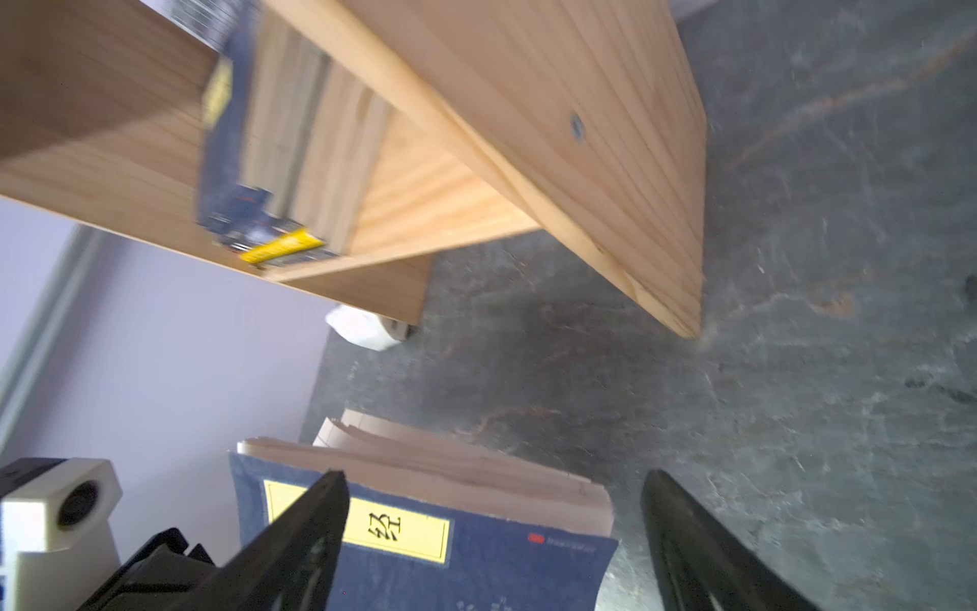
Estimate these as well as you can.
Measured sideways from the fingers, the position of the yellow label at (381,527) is 52 millimeters to the left.
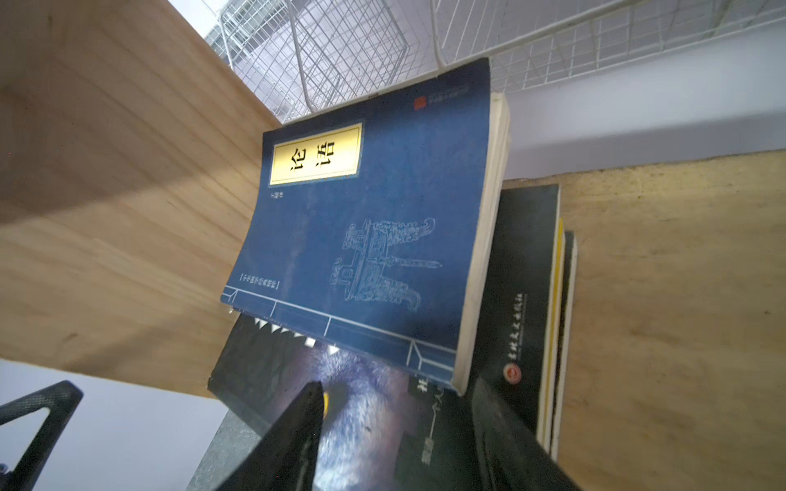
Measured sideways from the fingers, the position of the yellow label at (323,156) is 46 millimeters to the left.
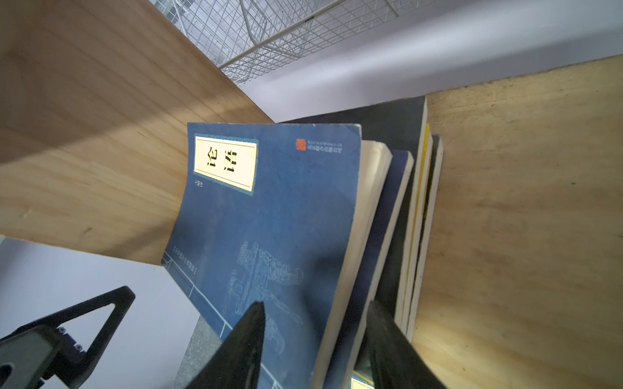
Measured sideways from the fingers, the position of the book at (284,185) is 16 millimeters to the left.
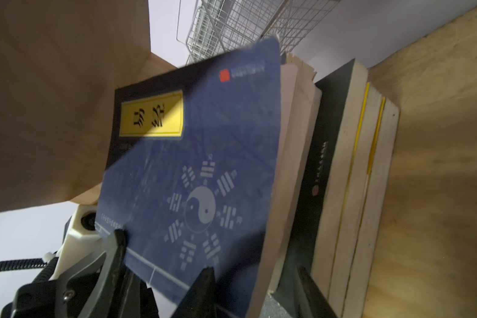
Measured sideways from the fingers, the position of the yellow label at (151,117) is 69 millimeters to the left.
